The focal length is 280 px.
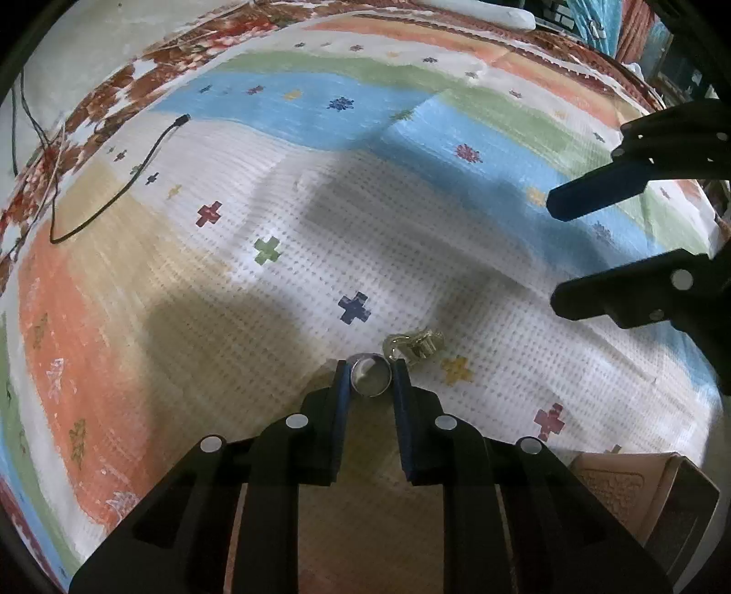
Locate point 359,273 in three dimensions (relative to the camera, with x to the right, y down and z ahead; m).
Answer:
(-0.005, -0.014, 0.137)

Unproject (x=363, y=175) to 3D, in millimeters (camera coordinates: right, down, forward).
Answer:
(-4, -76, 156)

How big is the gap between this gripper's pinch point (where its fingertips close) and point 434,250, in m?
0.071

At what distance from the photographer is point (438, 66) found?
0.821 feet

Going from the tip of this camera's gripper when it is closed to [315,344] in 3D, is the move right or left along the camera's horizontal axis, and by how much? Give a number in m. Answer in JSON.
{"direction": "left", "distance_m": 0.025}

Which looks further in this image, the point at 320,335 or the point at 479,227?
the point at 479,227

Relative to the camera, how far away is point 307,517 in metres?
0.095

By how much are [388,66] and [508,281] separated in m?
0.294

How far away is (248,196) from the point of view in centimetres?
15.8

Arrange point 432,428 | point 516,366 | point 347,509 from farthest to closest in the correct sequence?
point 516,366 > point 347,509 > point 432,428

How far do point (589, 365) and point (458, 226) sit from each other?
108 millimetres

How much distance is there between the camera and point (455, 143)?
17.8 centimetres

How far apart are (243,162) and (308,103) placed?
0.298ft

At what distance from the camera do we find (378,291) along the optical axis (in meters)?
0.134

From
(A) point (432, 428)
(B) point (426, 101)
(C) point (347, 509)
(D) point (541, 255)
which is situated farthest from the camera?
(B) point (426, 101)

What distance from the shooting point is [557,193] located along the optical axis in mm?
103

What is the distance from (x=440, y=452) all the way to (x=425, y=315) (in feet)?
0.234

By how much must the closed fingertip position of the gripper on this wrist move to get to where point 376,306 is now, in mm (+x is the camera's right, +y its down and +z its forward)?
(3, -32, 1)

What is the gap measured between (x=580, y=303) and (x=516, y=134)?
201mm

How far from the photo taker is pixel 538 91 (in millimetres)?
249

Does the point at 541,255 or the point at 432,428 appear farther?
the point at 541,255

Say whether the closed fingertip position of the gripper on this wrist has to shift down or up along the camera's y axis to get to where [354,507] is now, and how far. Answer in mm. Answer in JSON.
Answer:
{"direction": "down", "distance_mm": 54}

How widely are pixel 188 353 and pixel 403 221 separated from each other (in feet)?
0.443

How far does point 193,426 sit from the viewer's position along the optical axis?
0.109m

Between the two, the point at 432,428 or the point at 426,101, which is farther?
the point at 426,101

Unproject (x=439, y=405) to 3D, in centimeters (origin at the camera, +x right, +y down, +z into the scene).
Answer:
(2.3, 3.5, 8.8)

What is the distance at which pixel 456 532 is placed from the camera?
0.042 metres
